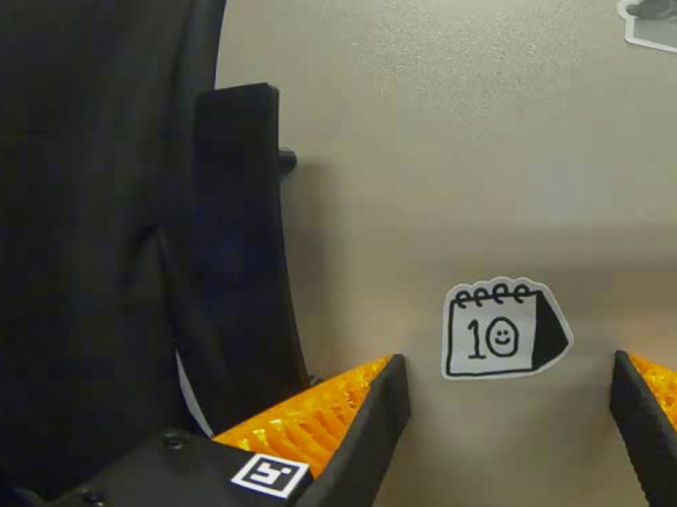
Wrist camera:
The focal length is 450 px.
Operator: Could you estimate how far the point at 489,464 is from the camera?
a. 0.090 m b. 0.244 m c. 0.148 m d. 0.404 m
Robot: c.
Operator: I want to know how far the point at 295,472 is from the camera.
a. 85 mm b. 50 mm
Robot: a.
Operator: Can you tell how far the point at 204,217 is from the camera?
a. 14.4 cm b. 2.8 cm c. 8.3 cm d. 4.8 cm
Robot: a.
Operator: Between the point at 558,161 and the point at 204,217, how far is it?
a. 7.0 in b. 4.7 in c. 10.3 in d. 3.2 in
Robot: b.
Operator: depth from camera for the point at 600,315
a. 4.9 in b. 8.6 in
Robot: a.
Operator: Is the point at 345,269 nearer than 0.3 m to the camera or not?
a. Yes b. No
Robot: a.
